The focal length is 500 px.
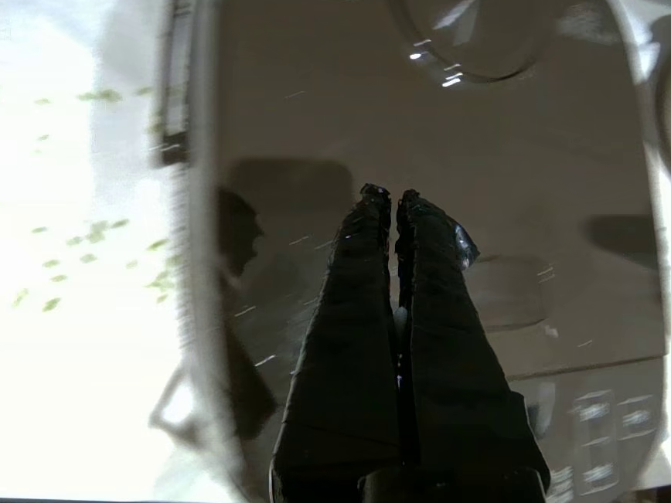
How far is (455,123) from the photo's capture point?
0.819ft

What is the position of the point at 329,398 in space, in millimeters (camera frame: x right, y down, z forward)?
(-1, 24, 82)

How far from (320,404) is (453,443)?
2.1 centimetres

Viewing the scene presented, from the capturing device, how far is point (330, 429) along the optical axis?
0.077m

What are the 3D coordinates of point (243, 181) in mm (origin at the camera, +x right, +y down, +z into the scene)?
(-41, -31, 226)

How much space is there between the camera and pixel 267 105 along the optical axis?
0.776 feet

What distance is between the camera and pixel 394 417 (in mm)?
78

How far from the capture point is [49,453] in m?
0.295

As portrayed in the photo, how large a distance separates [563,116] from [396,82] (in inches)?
3.34

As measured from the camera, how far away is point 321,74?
0.810 ft

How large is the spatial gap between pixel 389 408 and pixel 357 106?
0.196m

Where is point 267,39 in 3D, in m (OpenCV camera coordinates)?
(-0.031, -0.098, 0.232)

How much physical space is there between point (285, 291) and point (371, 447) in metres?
0.150

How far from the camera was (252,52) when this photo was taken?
22.9cm

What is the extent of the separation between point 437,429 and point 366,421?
1.1 centimetres

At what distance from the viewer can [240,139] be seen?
22.8 centimetres

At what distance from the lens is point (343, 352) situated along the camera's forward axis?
0.090 meters
